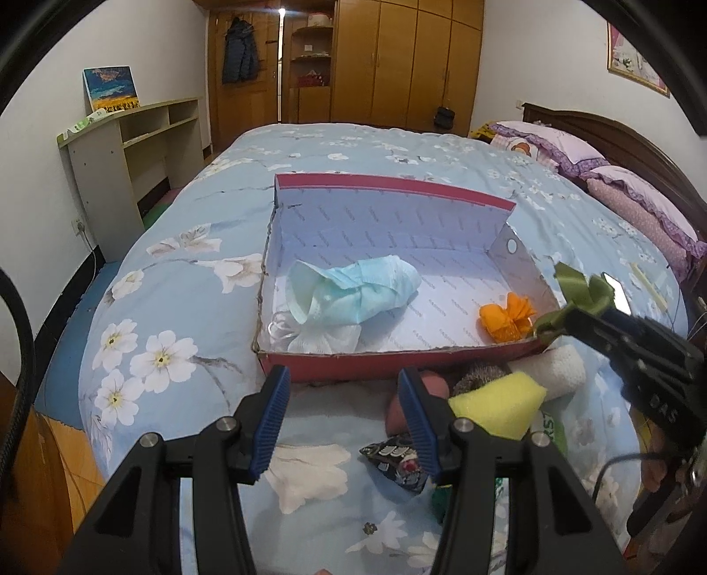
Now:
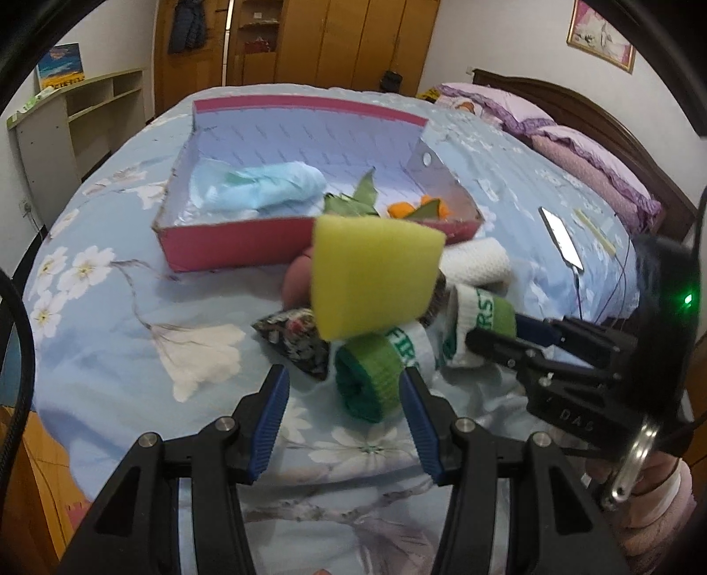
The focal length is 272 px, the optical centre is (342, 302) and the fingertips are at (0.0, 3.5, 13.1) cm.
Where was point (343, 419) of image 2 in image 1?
[431, 526]
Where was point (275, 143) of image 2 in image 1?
[363, 226]
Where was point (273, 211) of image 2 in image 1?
[375, 323]
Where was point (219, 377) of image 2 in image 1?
[326, 496]
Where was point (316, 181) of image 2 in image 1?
[411, 281]
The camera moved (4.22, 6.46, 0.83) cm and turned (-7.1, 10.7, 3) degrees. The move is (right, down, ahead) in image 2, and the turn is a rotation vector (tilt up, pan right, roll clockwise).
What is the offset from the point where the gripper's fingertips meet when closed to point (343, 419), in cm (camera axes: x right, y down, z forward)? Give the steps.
In image 1: (431, 526)
Lens distortion: too large to triangulate
Estimated depth ≈ 15.1 cm
Right of the camera ≈ 0.1 cm
Down from the camera ≈ 7.0 cm
Offset = (right, down, depth) - fingertips = (0.1, 7.0, 15.1) - (0.0, 3.5, 13.1) = (0.1, 3.5, 2.0) cm
Would the fingertips close on that exact spot? no
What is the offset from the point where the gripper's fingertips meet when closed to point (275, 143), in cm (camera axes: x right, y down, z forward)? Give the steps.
In image 1: (363, 226)
Lens distortion: too large to triangulate
Estimated depth ≈ 27.0 cm
Right of the camera ≈ -7.7 cm
Down from the camera ≈ -18.3 cm
Offset = (right, down, depth) - fingertips = (-7.7, -18.3, 27.0) - (0.0, 3.5, 13.1) = (-7.7, -21.8, 13.9) cm
Would the fingertips close on that exact spot? no
